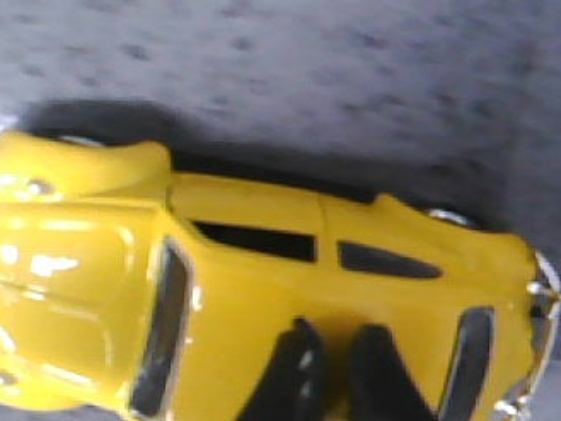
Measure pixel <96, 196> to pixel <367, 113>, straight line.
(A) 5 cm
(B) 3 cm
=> (A)
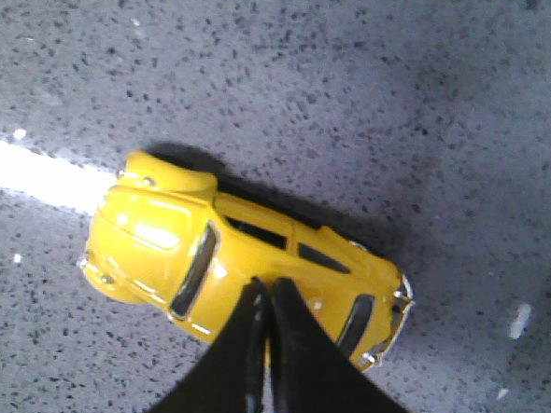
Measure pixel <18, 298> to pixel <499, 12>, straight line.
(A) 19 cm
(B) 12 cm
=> (A)
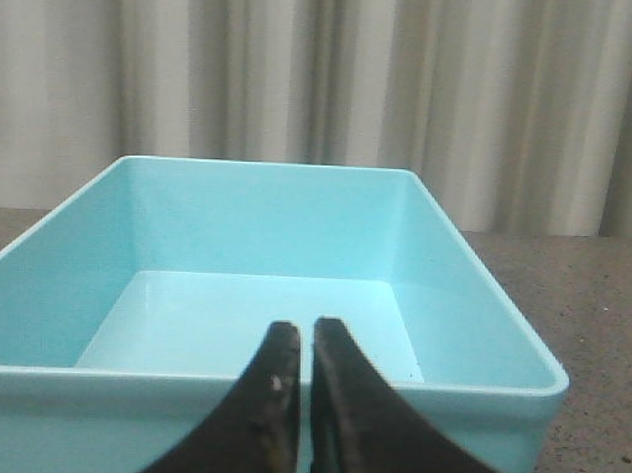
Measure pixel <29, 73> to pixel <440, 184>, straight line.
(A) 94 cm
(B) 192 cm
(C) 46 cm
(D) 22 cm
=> (C)
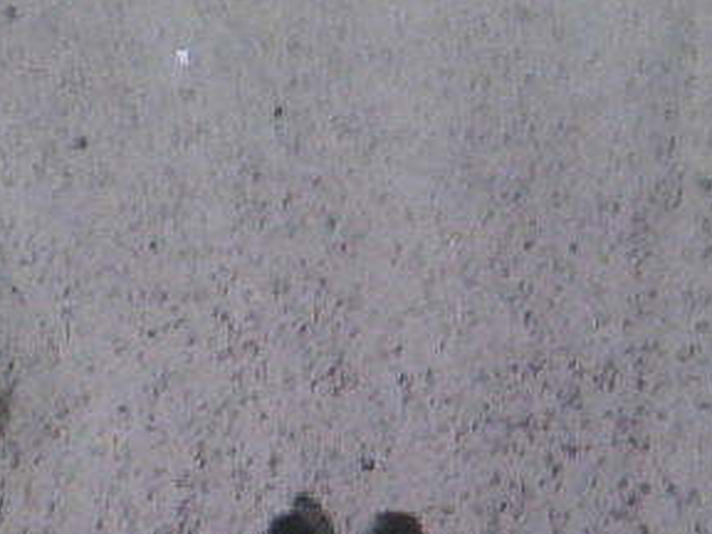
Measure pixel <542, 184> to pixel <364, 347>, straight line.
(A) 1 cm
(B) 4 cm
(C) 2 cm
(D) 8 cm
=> (D)
